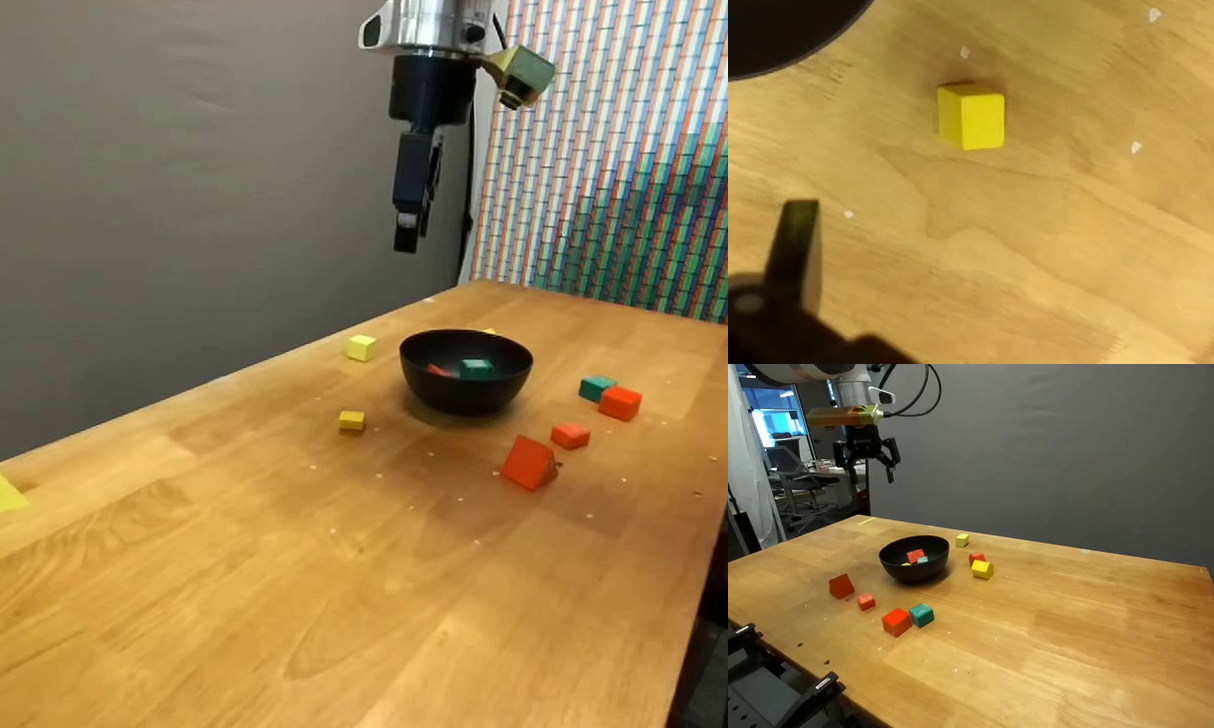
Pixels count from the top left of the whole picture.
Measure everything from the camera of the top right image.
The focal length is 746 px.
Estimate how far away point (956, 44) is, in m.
0.362
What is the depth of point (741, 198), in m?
0.396
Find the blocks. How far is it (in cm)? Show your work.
Position in the image: (970, 120)
Edge pixels: (970, 82), (970, 151)
Size in the image = 151 - 82 = 69 px
Real size ≈ 3.3 cm
Distance from the camera = focal length * real size / size in the image = 746 * 3.3 / 69 = 35.7 cm
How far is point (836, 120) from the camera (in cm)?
37.8
